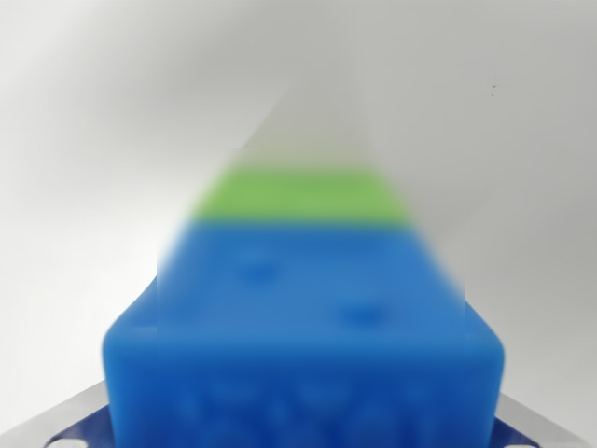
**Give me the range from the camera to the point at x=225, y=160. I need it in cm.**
16 cm

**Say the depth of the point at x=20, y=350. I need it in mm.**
181 mm

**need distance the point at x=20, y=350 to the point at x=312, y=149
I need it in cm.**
13 cm

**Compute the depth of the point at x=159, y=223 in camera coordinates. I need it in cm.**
17 cm

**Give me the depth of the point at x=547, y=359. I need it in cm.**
18 cm

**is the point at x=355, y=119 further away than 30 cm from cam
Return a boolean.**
false

